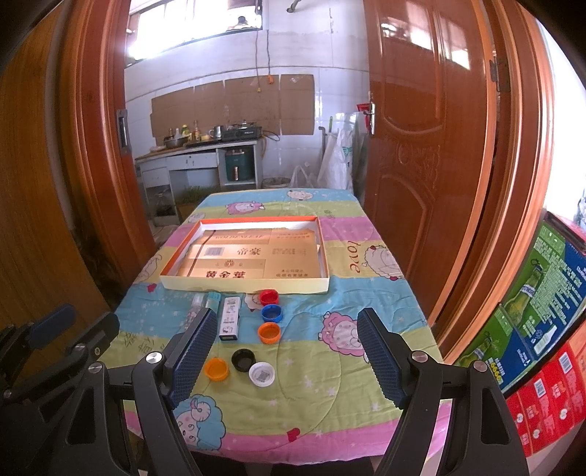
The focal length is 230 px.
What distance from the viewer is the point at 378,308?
1.088 feet

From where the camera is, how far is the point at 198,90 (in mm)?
1789

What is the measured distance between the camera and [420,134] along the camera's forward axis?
620 mm

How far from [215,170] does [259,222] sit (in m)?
1.79

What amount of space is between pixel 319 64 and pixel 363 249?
220.7 centimetres

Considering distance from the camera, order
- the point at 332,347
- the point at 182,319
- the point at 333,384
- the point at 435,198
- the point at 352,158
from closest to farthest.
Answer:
the point at 333,384, the point at 332,347, the point at 182,319, the point at 435,198, the point at 352,158

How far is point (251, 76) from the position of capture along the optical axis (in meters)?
1.75

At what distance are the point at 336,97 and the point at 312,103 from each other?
0.832 feet

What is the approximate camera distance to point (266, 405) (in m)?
0.21

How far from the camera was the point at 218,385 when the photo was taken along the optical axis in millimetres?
233

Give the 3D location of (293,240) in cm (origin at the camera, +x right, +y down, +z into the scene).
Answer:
(1.1, -2.3, 49.7)

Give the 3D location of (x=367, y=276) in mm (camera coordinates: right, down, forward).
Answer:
(146, 48, 399)

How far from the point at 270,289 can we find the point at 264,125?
213.6 cm

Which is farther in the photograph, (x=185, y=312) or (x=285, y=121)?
(x=285, y=121)

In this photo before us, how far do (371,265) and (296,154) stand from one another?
6.547ft

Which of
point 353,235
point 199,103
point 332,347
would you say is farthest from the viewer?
point 199,103

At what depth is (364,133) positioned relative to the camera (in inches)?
71.58

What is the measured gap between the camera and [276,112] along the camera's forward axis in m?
1.96

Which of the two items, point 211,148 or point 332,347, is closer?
point 332,347

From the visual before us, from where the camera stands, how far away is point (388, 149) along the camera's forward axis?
0.89m

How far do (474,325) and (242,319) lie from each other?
64.4 cm

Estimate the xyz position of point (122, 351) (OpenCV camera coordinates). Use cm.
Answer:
(-25.5, 15.5, 25.2)

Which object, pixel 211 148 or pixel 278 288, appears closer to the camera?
pixel 278 288
